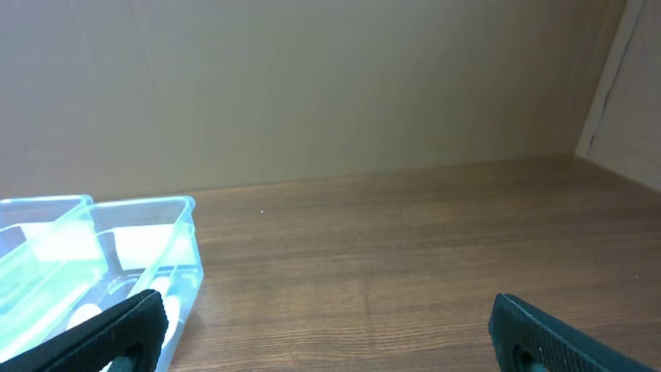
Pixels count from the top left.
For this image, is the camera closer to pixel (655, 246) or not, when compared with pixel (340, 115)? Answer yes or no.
yes
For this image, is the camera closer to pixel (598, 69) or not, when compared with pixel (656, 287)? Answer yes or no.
no
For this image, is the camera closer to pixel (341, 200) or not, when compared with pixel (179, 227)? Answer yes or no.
no
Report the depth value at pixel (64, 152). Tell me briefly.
It's 22.4 inches away.
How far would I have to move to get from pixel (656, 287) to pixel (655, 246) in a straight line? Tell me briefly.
That's roughly 3.4 inches.
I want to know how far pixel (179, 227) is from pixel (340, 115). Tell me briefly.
Around 13.7 inches.
